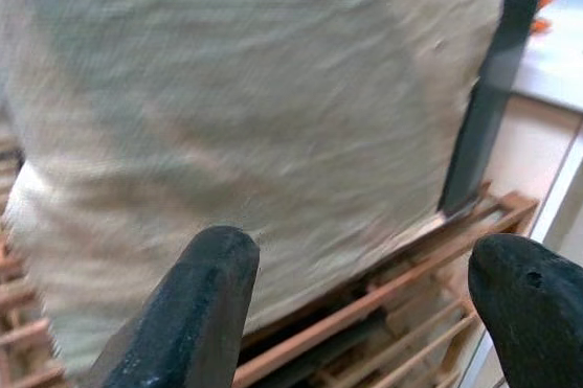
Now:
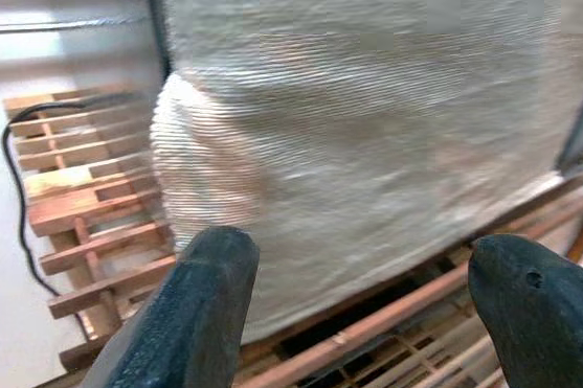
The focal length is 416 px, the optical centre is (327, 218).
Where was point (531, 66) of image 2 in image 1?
[384, 131]
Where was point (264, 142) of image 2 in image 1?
[113, 218]
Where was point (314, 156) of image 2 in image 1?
[167, 225]
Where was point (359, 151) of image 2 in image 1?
[214, 217]
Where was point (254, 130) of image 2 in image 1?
[102, 209]
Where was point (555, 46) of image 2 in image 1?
[406, 113]
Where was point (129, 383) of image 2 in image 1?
on the gripper
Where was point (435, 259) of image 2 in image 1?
[326, 298]
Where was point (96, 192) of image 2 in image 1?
[0, 248]
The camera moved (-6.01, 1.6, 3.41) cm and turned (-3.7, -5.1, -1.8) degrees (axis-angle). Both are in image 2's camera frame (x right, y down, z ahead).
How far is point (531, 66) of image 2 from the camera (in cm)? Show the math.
Match in image 1: (384, 131)
Lens distortion: small
With the camera's turn undone = (384, 131) rotated by (3.7, 5.1, 1.8) degrees = (427, 103)
Disparity in x = 427 - 531 = -104 px
Pixels from centre = 427 - 327 = 100 px
Depth = (focal length * move right - pixels from centre * move ahead) / disparity = (416 * (-6.01) - 100 * 3.41) / (-104) = (-2500.16 - 341) / (-104) = -2841.16 / (-104) = 27.3 cm
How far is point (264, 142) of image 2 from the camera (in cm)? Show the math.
Match in image 1: (113, 218)
Lens distortion: small
With the camera's turn undone = (113, 218) rotated by (3.7, 5.1, 1.8) degrees = (158, 186)
Disparity in x = 158 - 264 = -106 px
Pixels from centre = 158 - 327 = -169 px
Depth = (focal length * move right - pixels from centre * move ahead) / disparity = (416 * (-6.01) - (-169) * 3.41) / (-106) = (-2500.16 - (-576.29)) / (-106) = -1923.87 / (-106) = 18.1 cm
